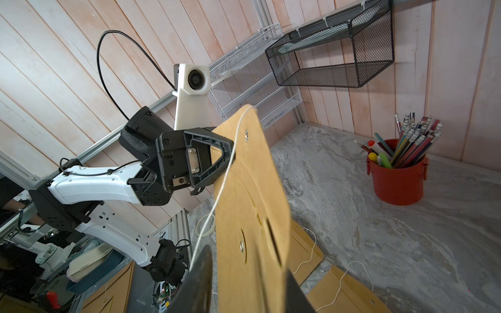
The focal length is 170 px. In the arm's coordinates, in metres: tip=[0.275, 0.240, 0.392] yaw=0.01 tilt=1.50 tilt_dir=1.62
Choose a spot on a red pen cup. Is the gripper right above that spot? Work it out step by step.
Red pen cup: pixel (396, 181)
Going straight down, the gripper lands: below the image
Gap right in the image ~ 0.227 m
Gap up in the image ~ 0.244 m
Image right, in the arm's axes = (cos(yaw), sin(yaw)) = (cos(0.01), sin(0.01)) = (1.000, 0.010)
Image up, in the arm's axes = (-sin(yaw), cos(yaw)) = (-0.010, 1.000)
Move = gap right * image right + gap up * image up = 0.227 * (1.000, 0.010) + 0.244 * (-0.010, 1.000) = (0.225, 0.246) m
New position = tip + move = (0.275, 0.240) + (0.225, 0.246) = (0.500, 0.486) m
Distance to move = sqrt(0.225**2 + 0.246**2) = 0.333 m
Lined up (within 0.02 m)? 0.333 >= 0.02, so no
